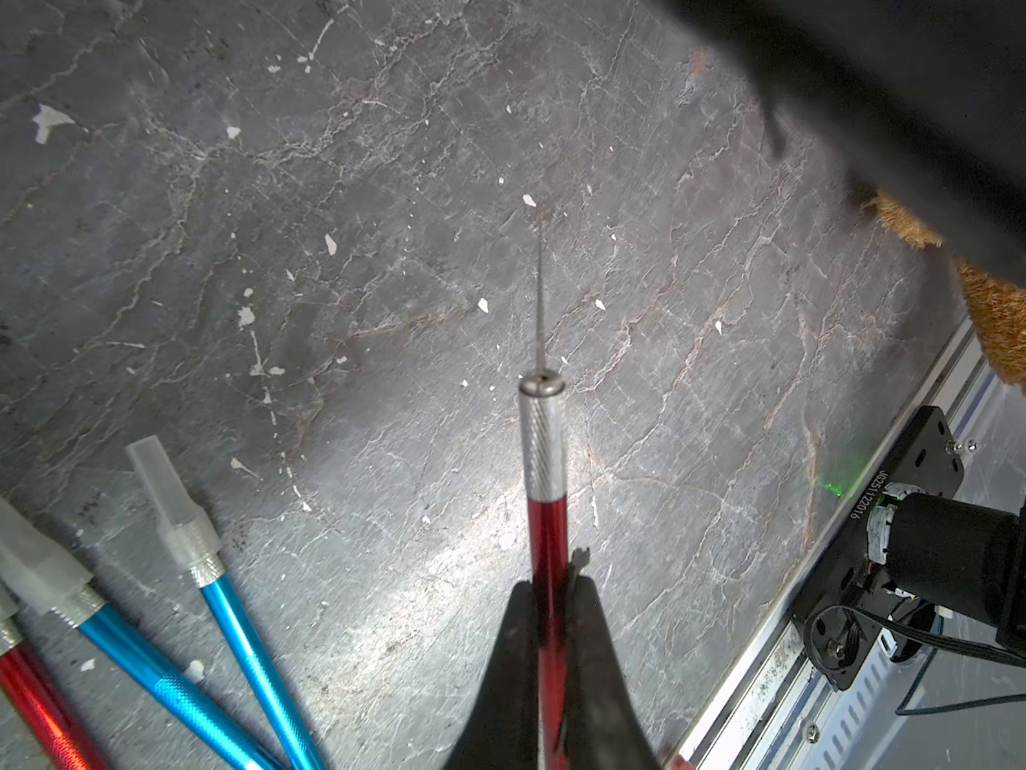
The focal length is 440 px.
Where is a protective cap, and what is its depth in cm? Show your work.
Position in the image: (187, 531)
Edge pixels: (136, 441), (202, 560)
Size in pixels = sqrt((202 - 136)^2 + (560 - 441)^2) = 136 px
Physical size ≈ 3.9 cm
Depth = focal length * physical size / size in pixels = 440 * 3.9 / 136 = 12.6 cm
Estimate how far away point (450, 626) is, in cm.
17.9
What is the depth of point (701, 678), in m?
0.237
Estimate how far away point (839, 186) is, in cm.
29.3
